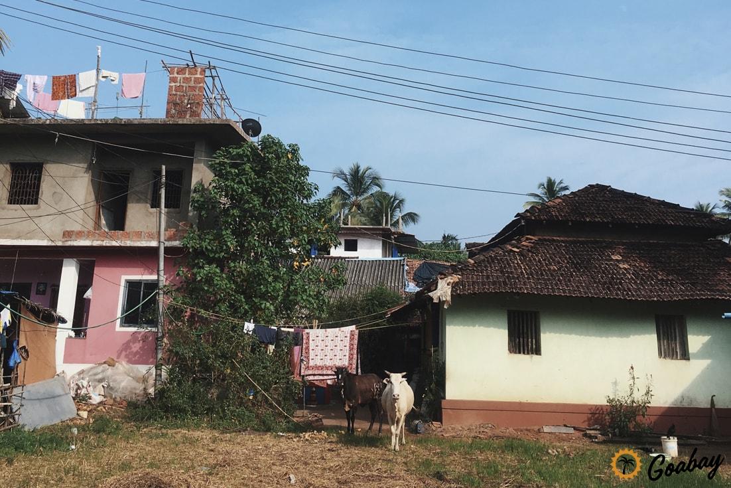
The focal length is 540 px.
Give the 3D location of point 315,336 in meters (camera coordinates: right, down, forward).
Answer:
(-1.28, 2.37, 13.89)

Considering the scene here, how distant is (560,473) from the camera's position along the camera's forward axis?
29.1 feet

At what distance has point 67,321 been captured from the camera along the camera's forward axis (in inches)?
587

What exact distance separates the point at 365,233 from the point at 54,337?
20.8 meters

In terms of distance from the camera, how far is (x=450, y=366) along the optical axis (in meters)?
13.5

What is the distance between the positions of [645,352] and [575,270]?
8.52 ft

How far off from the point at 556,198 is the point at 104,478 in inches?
573

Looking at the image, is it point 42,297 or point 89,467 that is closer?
point 89,467

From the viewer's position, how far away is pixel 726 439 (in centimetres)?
1268

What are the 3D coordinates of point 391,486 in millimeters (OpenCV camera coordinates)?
(376, 3561, 7992)

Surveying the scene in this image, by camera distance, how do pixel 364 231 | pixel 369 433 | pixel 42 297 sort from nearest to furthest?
pixel 369 433, pixel 42 297, pixel 364 231

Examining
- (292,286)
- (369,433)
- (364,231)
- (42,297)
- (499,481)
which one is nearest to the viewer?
(499,481)

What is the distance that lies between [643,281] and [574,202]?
3.81m

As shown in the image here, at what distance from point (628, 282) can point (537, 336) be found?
2.67 metres

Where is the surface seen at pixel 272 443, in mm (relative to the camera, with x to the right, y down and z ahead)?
(-1892, 4053, 11031)

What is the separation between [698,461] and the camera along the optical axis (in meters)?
10.3

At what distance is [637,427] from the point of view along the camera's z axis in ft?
42.5

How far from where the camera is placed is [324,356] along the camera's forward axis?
13828 mm

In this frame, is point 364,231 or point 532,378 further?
point 364,231

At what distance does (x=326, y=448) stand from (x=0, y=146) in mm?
14193

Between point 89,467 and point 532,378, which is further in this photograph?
point 532,378

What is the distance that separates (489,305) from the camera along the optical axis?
13766 millimetres

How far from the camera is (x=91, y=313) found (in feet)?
51.4
